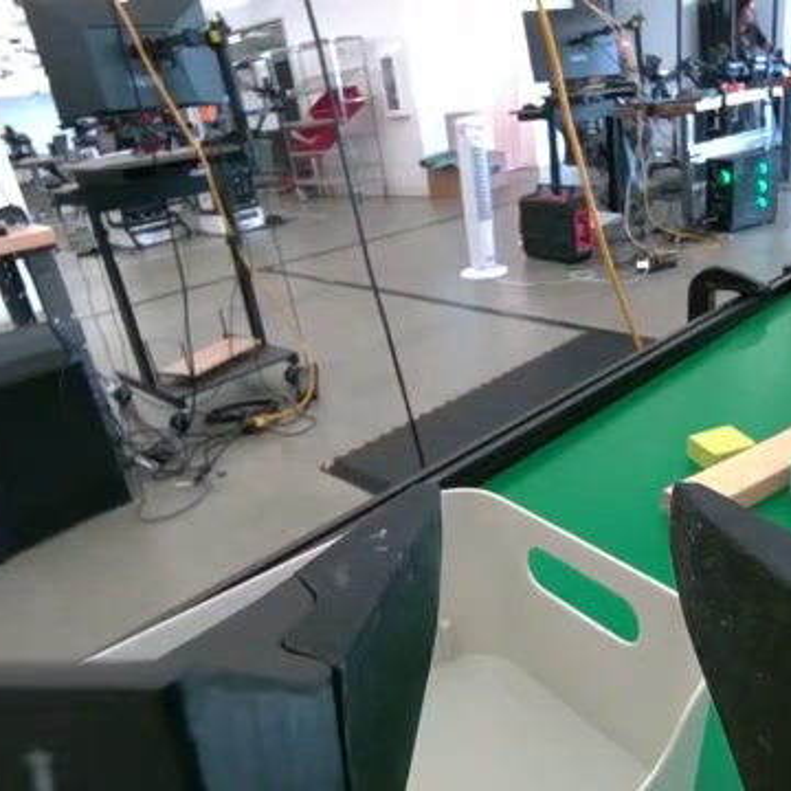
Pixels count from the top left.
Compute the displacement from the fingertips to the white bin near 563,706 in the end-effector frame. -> 0.6in to the right, 6.1in down, 5.0in forward
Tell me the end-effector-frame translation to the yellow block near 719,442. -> 5.0in to the right, 4.7in down, 12.4in forward
